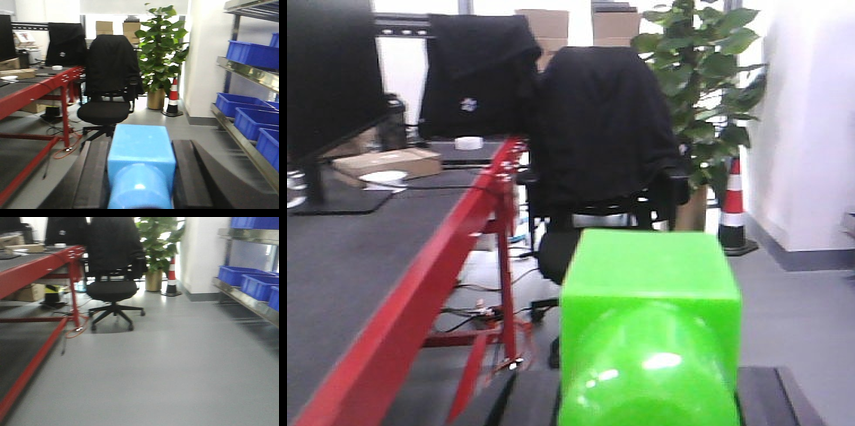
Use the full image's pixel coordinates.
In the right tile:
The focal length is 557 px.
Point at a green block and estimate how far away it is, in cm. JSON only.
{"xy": [651, 328], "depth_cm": 9.1}
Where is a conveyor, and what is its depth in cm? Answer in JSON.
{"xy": [356, 271], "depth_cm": 98.4}
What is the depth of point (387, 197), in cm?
138.0
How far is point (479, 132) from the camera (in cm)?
222.6
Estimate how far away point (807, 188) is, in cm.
270.2
